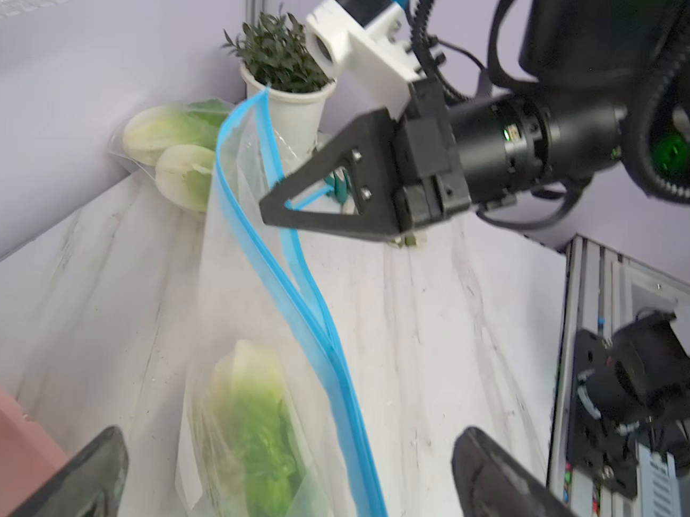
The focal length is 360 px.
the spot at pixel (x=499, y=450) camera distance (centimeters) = 9
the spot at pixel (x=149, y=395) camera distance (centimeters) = 38
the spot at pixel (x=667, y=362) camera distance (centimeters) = 41
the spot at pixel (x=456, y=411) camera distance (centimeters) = 47
